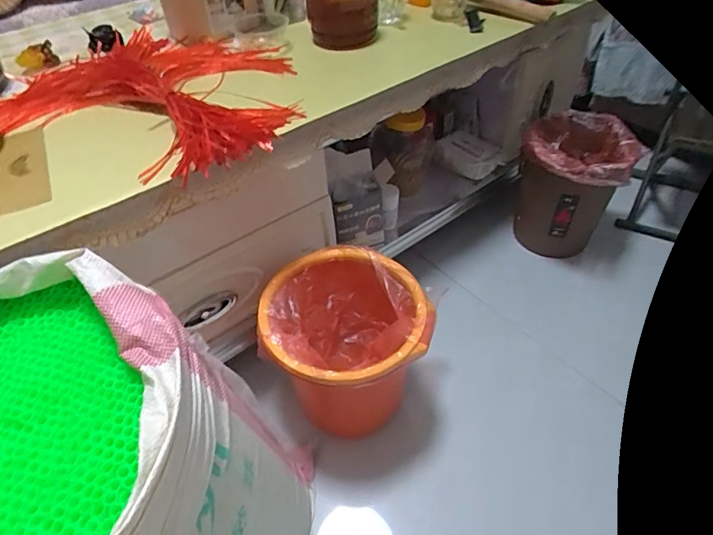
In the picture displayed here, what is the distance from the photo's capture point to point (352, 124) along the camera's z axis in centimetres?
73.6

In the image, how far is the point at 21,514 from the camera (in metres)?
0.29

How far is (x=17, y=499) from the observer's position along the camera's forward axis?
0.978 ft

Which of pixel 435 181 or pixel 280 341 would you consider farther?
pixel 435 181

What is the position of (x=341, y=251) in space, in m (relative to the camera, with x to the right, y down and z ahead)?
(-0.027, -0.027, 0.818)

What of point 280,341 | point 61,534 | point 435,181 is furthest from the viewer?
point 435,181

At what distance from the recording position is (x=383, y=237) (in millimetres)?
1028

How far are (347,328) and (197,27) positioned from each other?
2.033 feet

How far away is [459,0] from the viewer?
1.07m

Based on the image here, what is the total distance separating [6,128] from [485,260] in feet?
3.33

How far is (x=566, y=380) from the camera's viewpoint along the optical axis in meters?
1.01

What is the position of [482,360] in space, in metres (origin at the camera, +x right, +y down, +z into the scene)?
(0.286, 0.212, 1.066)

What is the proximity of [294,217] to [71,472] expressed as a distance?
55.7 centimetres

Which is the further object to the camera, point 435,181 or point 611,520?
point 435,181

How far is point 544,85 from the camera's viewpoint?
1151 mm

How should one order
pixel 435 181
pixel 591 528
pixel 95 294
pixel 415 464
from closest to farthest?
pixel 95 294, pixel 591 528, pixel 415 464, pixel 435 181

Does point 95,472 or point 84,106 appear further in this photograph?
point 84,106

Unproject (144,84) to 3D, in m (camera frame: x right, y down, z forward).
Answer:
(-0.319, -0.275, 0.703)

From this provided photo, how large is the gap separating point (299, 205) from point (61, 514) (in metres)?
0.58

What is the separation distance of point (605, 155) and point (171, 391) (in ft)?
3.76

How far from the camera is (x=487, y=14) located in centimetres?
102.8

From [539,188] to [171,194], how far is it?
93.8cm

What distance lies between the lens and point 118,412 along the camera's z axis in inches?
13.36
